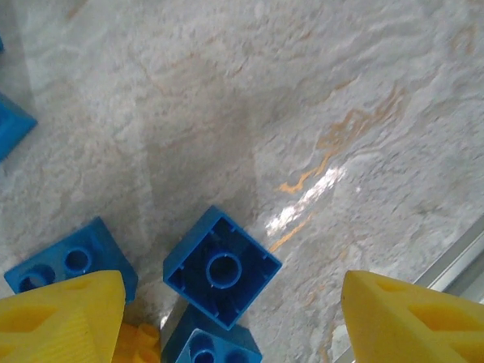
- Distance from the jaw tips to the upturned blue brick at (222, 268) along the approach axis? Tell me briefly.
- Close to 0.026 metres.
- The upturned blue brick at (222, 268) sideways from the fingers: how far? Tell me briefly.
- Probably 0.004 metres left.
